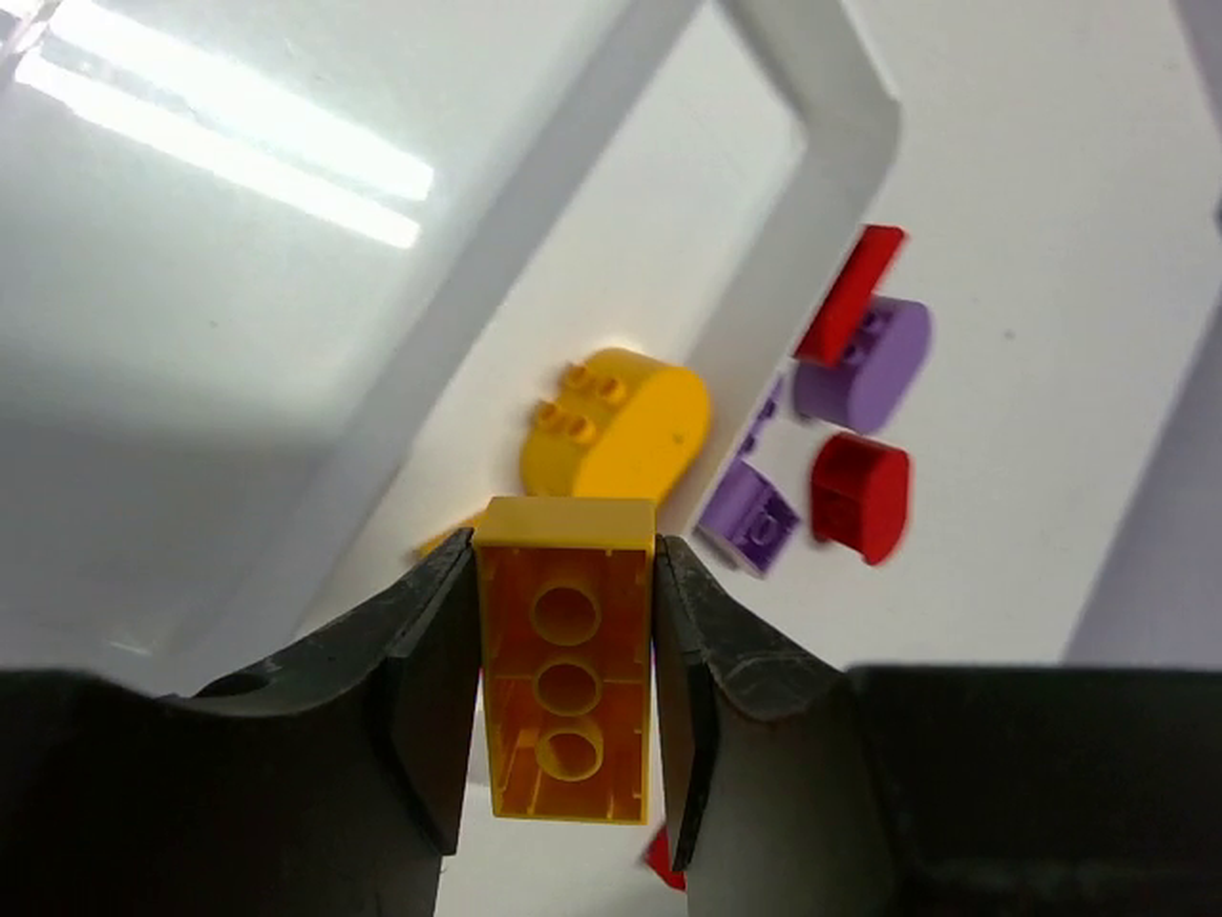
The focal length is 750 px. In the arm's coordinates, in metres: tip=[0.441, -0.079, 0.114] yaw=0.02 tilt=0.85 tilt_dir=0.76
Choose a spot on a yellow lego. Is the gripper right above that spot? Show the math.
Yellow lego: pixel (566, 562)
Spot straight below the gripper: (407, 456)
Gap right in the picture ≈ -0.012 m (measured in the arm's xy plane; from this camera angle, the point appears right of the landing spot)
Gap up in the picture ≈ 0.007 m (measured in the arm's xy plane; from this camera angle, the point appears below the landing spot)
Picture right, in the arm's axes = (cos(yaw), sin(yaw)) = (cos(0.02), sin(0.02)) = (1.000, 0.020)
Picture up, in the arm's axes = (-sin(yaw), cos(yaw)) = (-0.020, 1.000)
Move = gap right · picture right + gap up · picture up = -0.012 · (1.000, 0.020) + 0.007 · (-0.020, 1.000) = (-0.012, 0.007) m
New position = tip + move = (0.441, -0.079) + (-0.012, 0.007) = (0.429, -0.072) m
Distance to move = √((-0.012)² + 0.007²) = 0.014 m
Lined up (within 0.02 m)? 0.014 < 0.02, so yes
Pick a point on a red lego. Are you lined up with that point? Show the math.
Red lego: pixel (846, 304)
Spot straight below the gripper: (407, 456)
Gap right in the picture ≈ 0.181 m
Gap up in the picture ≈ 0.025 m
Picture right, in the arm's axes = (cos(yaw), sin(yaw)) = (cos(0.02), sin(0.02)) = (1.000, 0.020)
Picture up, in the arm's axes = (-sin(yaw), cos(yaw)) = (-0.020, 1.000)
Move = gap right · picture right + gap up · picture up = 0.181 · (1.000, 0.020) + 0.025 · (-0.020, 1.000) = (0.180, 0.029) m
New position = tip + move = (0.441, -0.079) + (0.180, 0.029) = (0.621, -0.050) m
Distance to move = √(0.180² + 0.029²) = 0.182 m
Lined up (within 0.02 m)? 0.182 ≥ 0.02, so no
